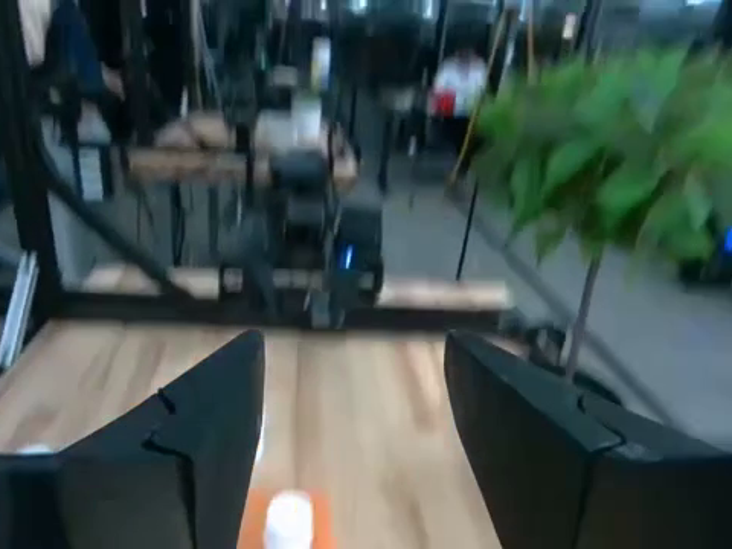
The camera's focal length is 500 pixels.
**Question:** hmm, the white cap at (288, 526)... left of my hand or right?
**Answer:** Left.

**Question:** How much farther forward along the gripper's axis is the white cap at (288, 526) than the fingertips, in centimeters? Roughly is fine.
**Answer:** Roughly 20 centimeters.

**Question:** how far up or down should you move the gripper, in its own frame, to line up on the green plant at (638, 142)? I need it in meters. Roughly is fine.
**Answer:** Up 0.02 meters.

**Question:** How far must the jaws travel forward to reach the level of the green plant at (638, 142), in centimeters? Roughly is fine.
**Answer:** Roughly 25 centimeters.

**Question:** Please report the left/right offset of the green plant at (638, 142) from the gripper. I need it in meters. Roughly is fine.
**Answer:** Right 0.21 meters.

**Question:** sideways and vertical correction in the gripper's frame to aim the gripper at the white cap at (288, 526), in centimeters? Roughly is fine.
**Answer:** Left 3 centimeters and down 26 centimeters.

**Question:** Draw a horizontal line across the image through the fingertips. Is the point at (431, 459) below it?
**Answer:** Yes.

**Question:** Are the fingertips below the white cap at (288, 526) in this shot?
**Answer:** No.

